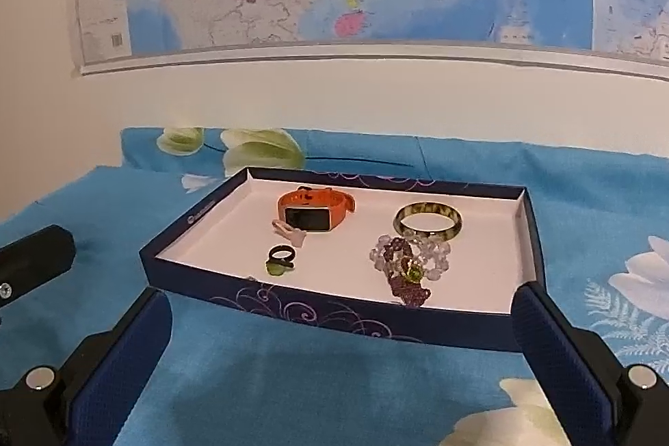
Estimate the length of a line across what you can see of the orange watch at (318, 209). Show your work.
Actual size ≈ 7.1 cm
Edges: (277, 207), (352, 211)
Size in the image = √((352 - 277)² + (211 - 207)²) = 75 px
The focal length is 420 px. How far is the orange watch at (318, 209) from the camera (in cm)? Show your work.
Distance from the camera = focal length × actual size / size in the image = 420 × 7.1 / 75 = 39.8 cm
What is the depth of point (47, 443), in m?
0.044
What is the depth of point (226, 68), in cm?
53.6
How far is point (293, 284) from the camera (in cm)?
31.1
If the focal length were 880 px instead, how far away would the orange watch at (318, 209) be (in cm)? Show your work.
Distance from the camera = focal length × actual size / size in the image = 880 × 7.1 / 75 = 83.3 cm
